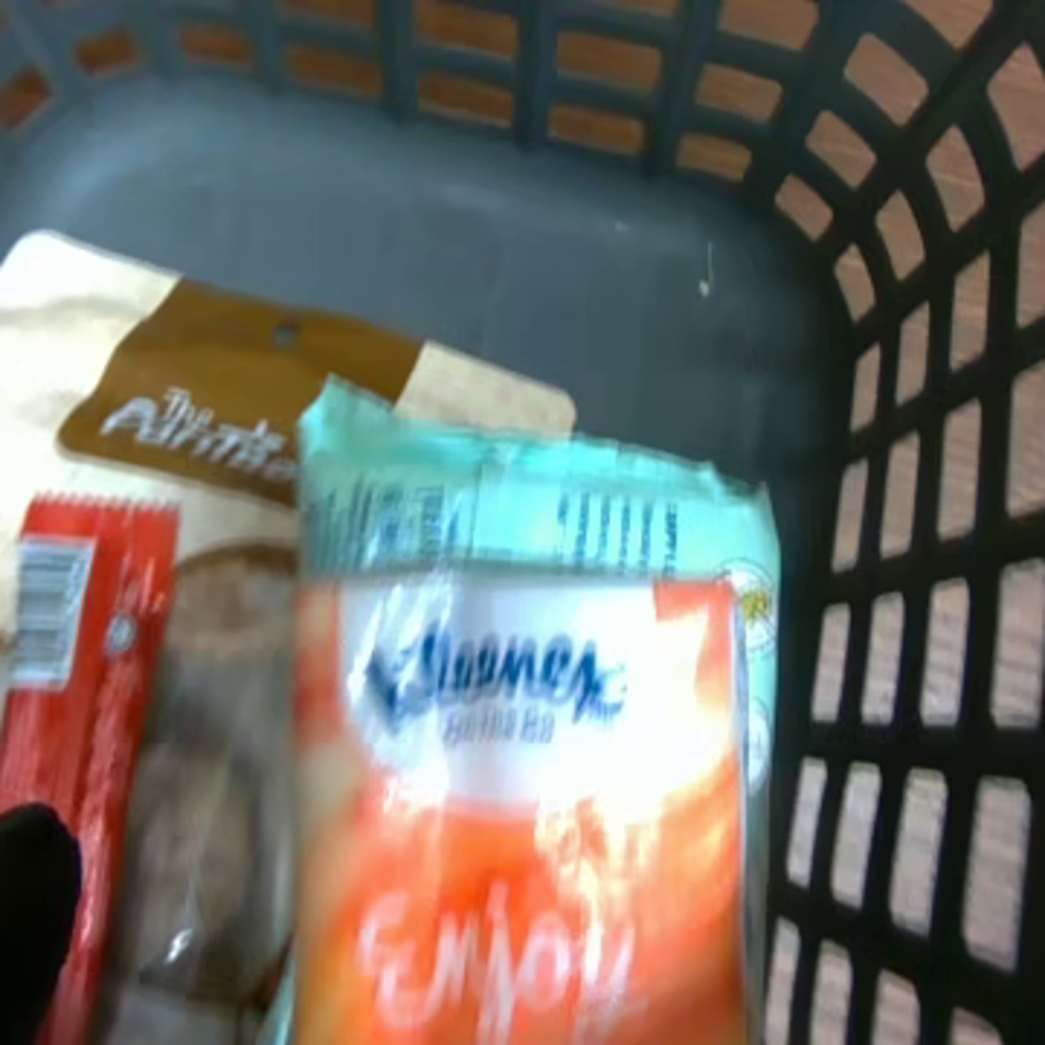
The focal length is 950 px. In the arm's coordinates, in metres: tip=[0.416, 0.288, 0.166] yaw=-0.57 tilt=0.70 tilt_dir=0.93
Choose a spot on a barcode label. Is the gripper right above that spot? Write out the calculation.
Barcode label: at (50, 561)
Going straight down, the gripper lands at: (548, 852)
Gap right in the image ≈ -0.107 m
Gap up in the image ≈ 0.050 m
Image right, in the arm's axes = (cos(yaw), sin(yaw)) = (cos(-0.57), sin(-0.57)) = (0.842, -0.540)
Image up, in the arm's axes = (-sin(yaw), cos(yaw)) = (0.540, 0.842)
Move = gap right × image right + gap up × image up = -0.107 × (0.842, -0.540) + 0.050 × (0.540, 0.842) = (-0.063, 0.100) m
Target = tip + move = (0.416, 0.288) + (-0.063, 0.100) = (0.353, 0.388) m
Length of the move = √((-0.063)² + 0.100²) = 0.118 m
Lined up (within 0.02 m)? 0.118 ≥ 0.02, so no
